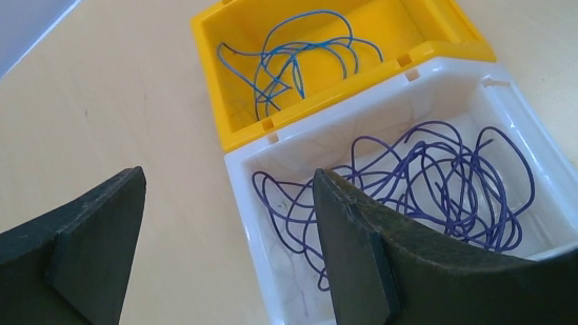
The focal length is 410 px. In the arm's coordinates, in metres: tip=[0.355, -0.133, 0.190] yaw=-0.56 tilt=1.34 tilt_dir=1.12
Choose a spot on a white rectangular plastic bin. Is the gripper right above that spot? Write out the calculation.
White rectangular plastic bin: at (474, 96)
Going straight down, the gripper lands at: (342, 245)
Offset right in the picture ≈ 0.100 m
Offset up in the picture ≈ 0.078 m
Picture right, in the arm's axes = (cos(yaw), sin(yaw)) = (cos(-0.56), sin(-0.56)) = (0.847, -0.531)
Picture up, in the arm's axes = (-sin(yaw), cos(yaw)) = (0.531, 0.847)
Move = offset right × picture right + offset up × picture up = 0.100 × (0.847, -0.531) + 0.078 × (0.531, 0.847) = (0.126, 0.013) m
Target = tip + move = (0.355, -0.133) + (0.126, 0.013) = (0.481, -0.120) m
Length of the move = √(0.126² + 0.013²) = 0.127 m
Lined up (within 0.02 m)? 0.127 ≥ 0.02, so no
